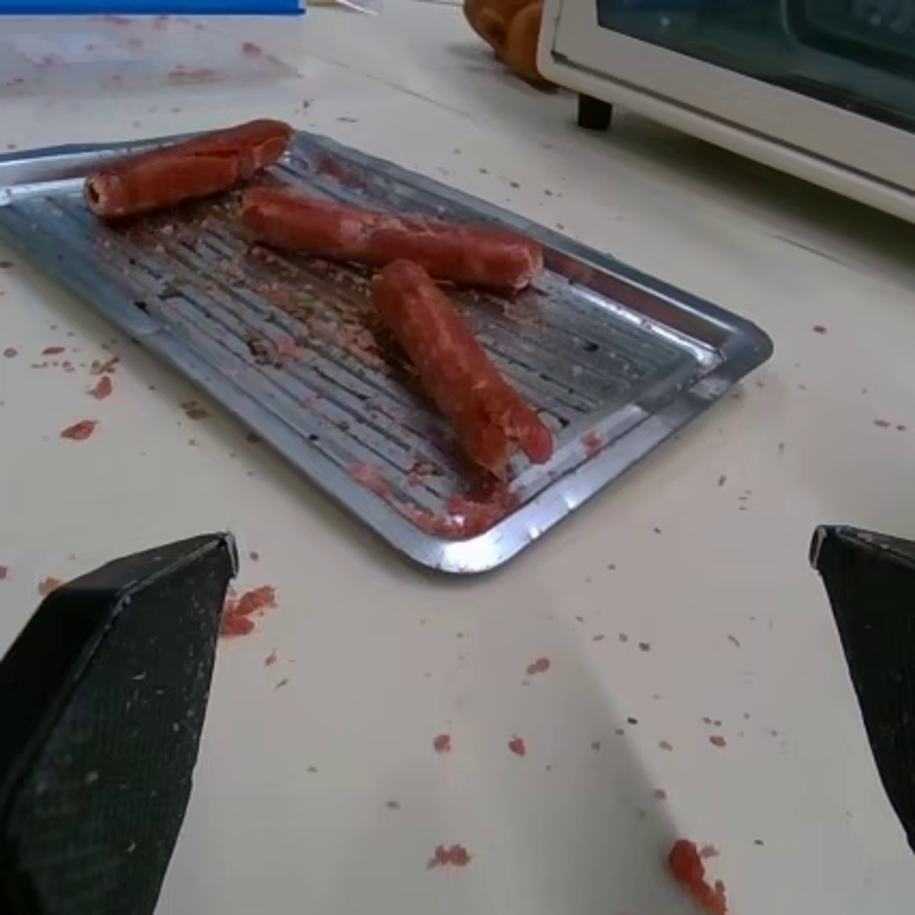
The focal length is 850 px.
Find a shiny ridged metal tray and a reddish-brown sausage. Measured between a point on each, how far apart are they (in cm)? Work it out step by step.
Shiny ridged metal tray: at (620, 354), depth ≈ 25.7 cm
Reddish-brown sausage: at (200, 166), depth ≈ 28.5 cm
Gap across the image ≈ 15.4 cm
Depth gap = 28.5 - 25.7 = 2.8 cm
Straight-line distance = √(gap across the image² + depth gap²) = √(15.4² + 2.8²) = 15.7 cm
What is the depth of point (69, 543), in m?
0.168
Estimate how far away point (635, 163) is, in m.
0.440
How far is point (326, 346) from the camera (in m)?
0.237
